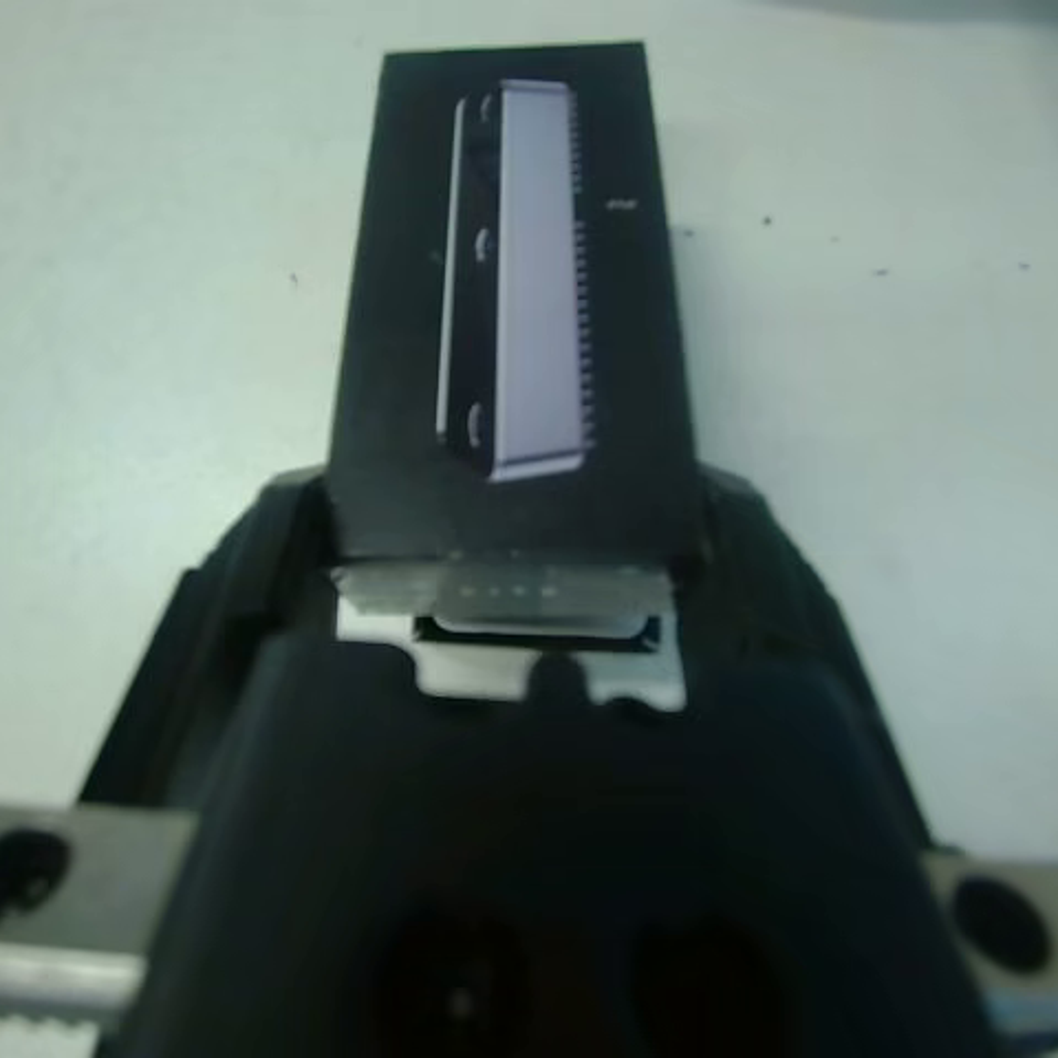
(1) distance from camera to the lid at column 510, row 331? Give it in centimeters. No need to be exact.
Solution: The depth is 10 centimeters.
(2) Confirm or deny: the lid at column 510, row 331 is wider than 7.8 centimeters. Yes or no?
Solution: No.
